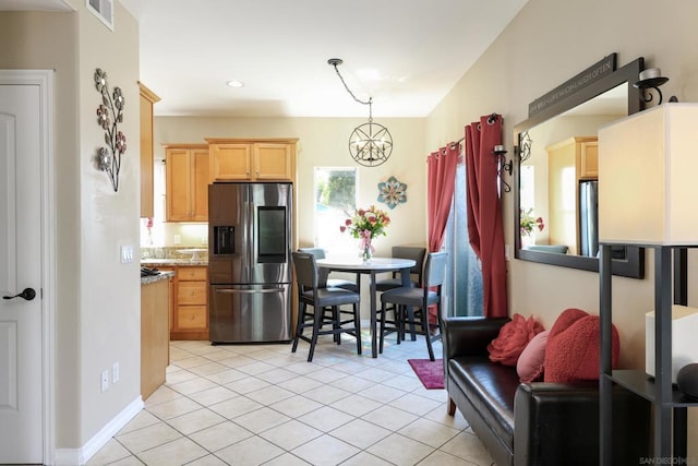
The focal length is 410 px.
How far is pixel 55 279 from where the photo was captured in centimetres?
234

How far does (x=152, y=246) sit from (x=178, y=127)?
1.64 meters

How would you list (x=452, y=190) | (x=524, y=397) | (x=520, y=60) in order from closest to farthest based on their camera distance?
(x=524, y=397), (x=520, y=60), (x=452, y=190)

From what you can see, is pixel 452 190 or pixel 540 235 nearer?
pixel 540 235

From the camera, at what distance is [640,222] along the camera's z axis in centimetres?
121

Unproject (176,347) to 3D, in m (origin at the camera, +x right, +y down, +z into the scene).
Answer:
(-1.96, 1.30, 4.67)

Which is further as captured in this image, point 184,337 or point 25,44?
point 184,337

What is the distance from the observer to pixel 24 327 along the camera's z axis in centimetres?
232

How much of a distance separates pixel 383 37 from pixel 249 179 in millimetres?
2405

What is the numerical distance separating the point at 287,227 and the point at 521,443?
354 cm

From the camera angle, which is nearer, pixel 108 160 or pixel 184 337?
pixel 108 160

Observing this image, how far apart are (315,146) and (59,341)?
157 inches

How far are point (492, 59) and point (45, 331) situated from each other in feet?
12.1

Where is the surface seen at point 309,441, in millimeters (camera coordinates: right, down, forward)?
(-247, 1290, 2557)

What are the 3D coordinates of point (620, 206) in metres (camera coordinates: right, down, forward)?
(0.85, -0.08, 1.30)

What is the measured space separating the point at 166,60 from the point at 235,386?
2.97m

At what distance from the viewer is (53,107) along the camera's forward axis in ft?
7.69

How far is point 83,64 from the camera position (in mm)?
2379

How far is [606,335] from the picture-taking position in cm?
140

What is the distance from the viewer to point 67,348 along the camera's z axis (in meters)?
2.34

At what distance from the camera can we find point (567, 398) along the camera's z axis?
5.32 ft

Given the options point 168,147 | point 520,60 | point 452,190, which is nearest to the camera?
point 520,60

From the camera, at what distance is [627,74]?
5.98 feet
